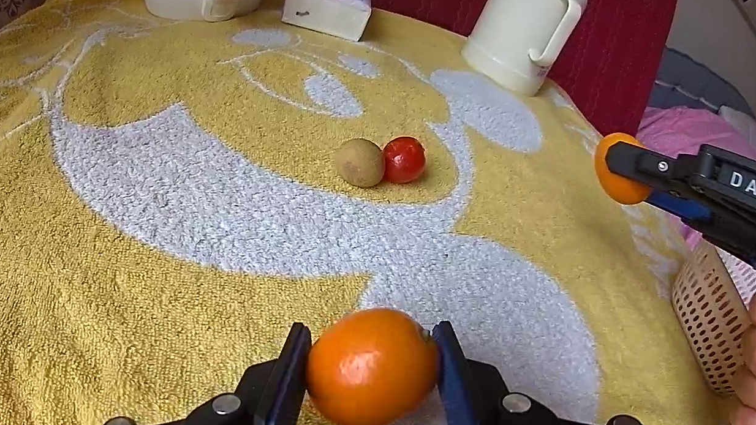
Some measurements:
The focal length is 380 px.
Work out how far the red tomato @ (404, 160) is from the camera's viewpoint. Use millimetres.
Around 218 mm
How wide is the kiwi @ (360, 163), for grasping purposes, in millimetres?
Around 28 mm
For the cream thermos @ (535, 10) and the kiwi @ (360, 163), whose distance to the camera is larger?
The cream thermos
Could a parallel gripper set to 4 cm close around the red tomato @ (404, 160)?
Yes
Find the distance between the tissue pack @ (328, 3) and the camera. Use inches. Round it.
Around 14 in
